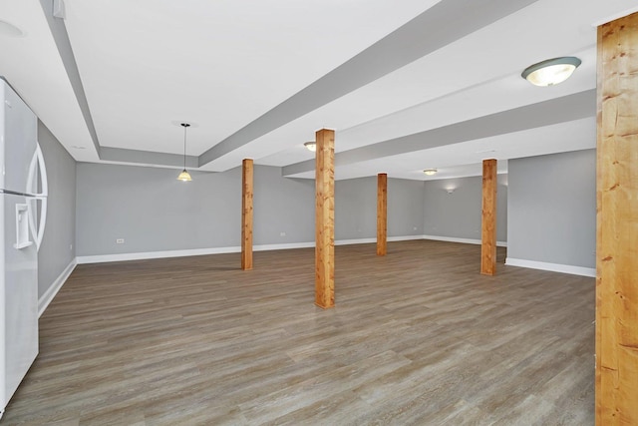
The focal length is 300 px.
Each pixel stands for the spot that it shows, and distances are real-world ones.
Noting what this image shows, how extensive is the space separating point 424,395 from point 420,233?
11805mm

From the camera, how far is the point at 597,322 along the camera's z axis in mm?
1657

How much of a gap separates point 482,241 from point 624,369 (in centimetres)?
497

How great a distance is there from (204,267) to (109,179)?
3.36 metres

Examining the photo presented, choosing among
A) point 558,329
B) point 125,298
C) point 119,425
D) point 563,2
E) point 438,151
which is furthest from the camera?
point 438,151

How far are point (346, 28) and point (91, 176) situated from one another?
7516 mm

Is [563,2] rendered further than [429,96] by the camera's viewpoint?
No

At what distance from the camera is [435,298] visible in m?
4.45

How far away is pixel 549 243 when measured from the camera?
21.2 feet

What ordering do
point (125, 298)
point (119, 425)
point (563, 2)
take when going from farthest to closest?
point (125, 298), point (119, 425), point (563, 2)

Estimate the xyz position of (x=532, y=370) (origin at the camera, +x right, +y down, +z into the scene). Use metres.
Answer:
(1.74, 1.28, 2.49)

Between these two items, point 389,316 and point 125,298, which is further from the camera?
point 125,298

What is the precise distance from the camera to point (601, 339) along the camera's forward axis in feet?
5.37

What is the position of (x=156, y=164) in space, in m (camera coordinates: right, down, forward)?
(-3.87, -1.16, 7.25)

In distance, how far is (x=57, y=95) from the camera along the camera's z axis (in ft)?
9.27

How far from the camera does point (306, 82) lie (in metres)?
3.09

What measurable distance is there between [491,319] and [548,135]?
2.69 m

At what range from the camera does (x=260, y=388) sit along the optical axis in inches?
87.3

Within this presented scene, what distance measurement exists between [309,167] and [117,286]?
5155mm

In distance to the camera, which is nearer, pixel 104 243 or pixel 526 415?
pixel 526 415

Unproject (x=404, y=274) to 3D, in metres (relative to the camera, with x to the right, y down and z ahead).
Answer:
(1.70, 1.23, 6.08)

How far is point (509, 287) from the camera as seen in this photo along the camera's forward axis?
506 centimetres

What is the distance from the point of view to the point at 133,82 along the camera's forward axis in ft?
10.4
